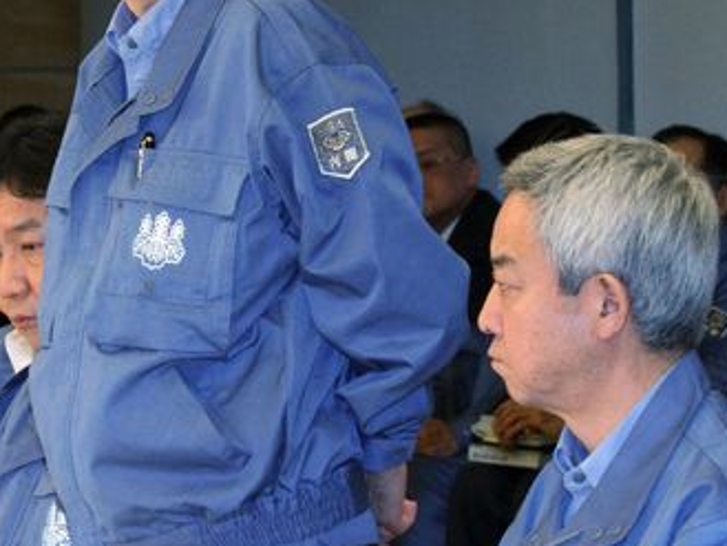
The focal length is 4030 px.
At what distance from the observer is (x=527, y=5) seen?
992 centimetres

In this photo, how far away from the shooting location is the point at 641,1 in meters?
9.37

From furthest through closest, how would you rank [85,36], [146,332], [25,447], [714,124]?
[85,36] → [714,124] → [25,447] → [146,332]

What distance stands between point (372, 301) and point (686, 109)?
17.8ft

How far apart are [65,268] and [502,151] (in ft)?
16.9

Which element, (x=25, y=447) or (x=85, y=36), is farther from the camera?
(x=85, y=36)

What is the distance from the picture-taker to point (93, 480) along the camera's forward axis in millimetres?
3802

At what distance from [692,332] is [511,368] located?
0.18 m

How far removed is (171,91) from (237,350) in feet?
0.85

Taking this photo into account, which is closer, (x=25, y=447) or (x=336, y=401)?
(x=336, y=401)

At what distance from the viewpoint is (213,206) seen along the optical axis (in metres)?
3.80

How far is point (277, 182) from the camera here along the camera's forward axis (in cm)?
383

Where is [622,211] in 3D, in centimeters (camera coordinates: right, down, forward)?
(25, -6, 384)

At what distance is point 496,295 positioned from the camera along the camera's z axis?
3.95 metres

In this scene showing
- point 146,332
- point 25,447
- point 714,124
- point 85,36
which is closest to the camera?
point 146,332

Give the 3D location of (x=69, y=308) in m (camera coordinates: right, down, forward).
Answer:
(-0.29, 0.03, 3.94)

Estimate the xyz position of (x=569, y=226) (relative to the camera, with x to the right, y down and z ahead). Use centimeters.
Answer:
(20, -4, 385)

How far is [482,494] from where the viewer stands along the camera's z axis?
26.8ft

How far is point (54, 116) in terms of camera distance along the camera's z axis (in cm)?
562

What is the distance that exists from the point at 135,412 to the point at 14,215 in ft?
4.86

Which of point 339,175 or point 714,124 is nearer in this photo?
point 339,175

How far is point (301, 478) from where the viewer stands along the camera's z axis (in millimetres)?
3851

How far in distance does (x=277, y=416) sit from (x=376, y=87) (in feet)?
1.15
